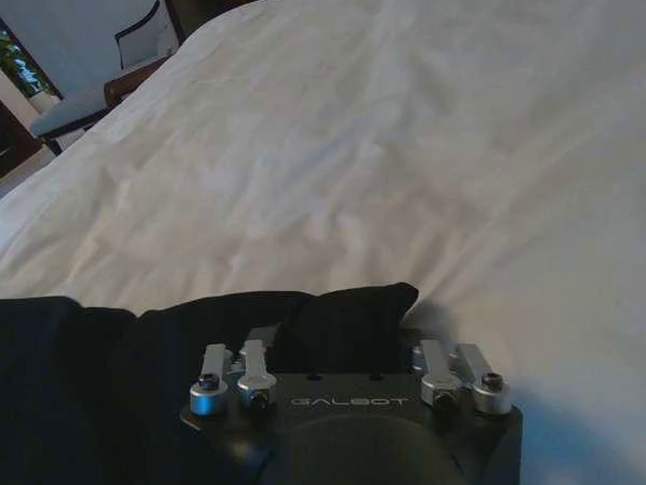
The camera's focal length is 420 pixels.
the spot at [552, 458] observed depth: 148mm
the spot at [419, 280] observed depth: 229mm
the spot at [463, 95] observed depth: 353mm
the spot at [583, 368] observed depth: 160mm
